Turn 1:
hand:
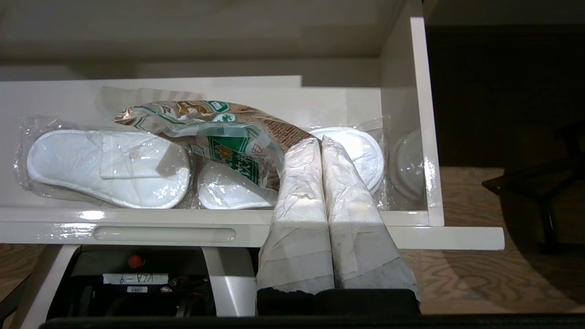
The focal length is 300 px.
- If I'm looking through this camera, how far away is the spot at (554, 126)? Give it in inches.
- The spot at (554, 126) sits about 33.5 inches away.
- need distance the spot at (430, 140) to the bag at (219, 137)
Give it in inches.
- Approximately 8.3 inches.
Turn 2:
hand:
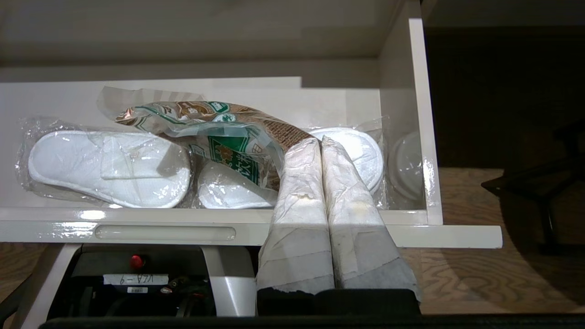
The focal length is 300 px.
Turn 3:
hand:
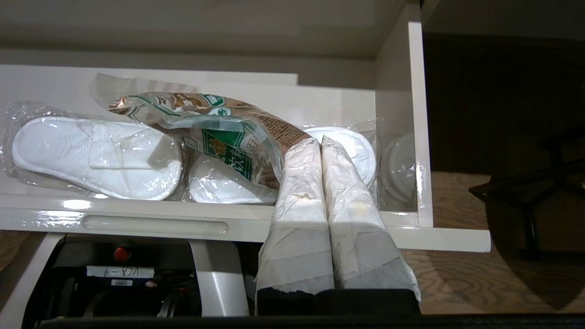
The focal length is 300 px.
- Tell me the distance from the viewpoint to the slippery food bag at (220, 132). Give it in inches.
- Roughly 11.1 inches.
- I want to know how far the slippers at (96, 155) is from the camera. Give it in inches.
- The depth is 16.5 inches.
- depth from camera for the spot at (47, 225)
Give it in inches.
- 10.7 inches, roughly.
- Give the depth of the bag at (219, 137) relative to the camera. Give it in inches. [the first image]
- Roughly 11.0 inches.
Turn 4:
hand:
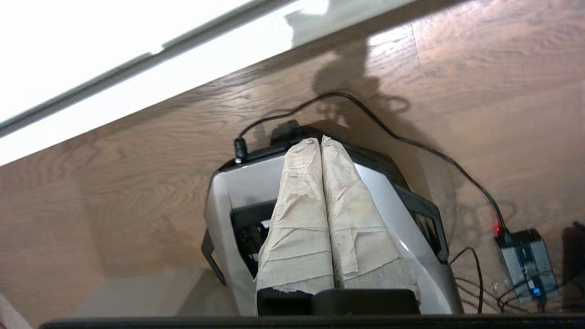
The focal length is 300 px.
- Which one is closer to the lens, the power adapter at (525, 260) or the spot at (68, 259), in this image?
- It's the power adapter at (525, 260).
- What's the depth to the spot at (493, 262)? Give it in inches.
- About 33.3 inches.
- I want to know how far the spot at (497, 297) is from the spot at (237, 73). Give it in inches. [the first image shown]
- Estimated: 33.8 inches.
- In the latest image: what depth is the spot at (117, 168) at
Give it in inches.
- Estimated at 40.8 inches.
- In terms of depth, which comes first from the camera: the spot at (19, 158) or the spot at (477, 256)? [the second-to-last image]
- That would be the spot at (19, 158).
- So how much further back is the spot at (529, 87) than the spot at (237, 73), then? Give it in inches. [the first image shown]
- By about 15.2 inches.
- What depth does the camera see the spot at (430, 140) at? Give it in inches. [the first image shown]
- 11.8 inches, roughly.
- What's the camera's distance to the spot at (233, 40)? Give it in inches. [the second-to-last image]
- The spot at (233, 40) sits about 18.3 inches away.
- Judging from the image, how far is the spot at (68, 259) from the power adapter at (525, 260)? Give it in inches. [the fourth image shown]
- It's about 69.6 inches.
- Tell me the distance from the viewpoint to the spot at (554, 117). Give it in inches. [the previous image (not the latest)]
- 34.9 inches, roughly.
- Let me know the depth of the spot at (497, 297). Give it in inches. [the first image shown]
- Close to 30.7 inches.
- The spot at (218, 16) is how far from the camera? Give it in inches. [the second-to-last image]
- Depth: 16.0 inches.
